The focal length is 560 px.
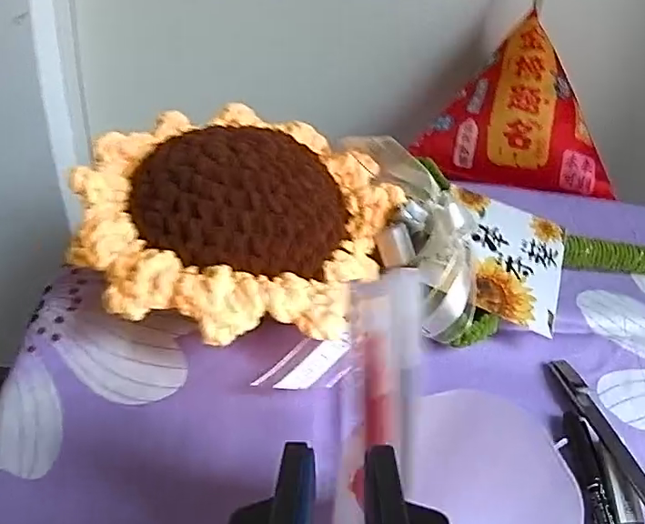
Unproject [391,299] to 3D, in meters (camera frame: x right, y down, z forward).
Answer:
(0.017, 0.009, 0.141)

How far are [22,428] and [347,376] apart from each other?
7.06 inches

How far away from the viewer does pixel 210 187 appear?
0.976ft

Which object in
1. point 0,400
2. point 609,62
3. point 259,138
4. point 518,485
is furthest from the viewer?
point 609,62

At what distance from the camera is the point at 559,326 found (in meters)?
0.341

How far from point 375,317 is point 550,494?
84mm

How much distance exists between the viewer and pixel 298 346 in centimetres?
29.5

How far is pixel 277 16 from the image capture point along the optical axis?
0.566 m

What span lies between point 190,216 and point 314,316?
0.086 m

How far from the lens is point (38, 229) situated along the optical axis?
25.75 inches

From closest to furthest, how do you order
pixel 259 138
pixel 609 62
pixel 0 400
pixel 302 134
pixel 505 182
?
1. pixel 0 400
2. pixel 259 138
3. pixel 302 134
4. pixel 505 182
5. pixel 609 62

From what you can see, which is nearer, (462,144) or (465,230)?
(465,230)

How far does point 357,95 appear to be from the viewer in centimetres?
62.7

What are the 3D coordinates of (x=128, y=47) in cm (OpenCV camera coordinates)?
(-22.0, -24.8, 57.8)

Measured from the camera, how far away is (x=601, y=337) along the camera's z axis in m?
0.335

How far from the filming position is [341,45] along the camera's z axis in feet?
1.932

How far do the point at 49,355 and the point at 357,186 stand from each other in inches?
8.51

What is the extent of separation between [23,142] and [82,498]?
48.9cm

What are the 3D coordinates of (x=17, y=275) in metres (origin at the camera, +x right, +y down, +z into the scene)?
(-0.426, 0.009, 0.698)

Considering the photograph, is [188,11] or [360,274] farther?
[188,11]

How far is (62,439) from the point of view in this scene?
0.252 metres

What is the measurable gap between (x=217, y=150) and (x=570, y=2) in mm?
479

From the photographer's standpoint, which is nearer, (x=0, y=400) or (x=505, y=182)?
(x=0, y=400)
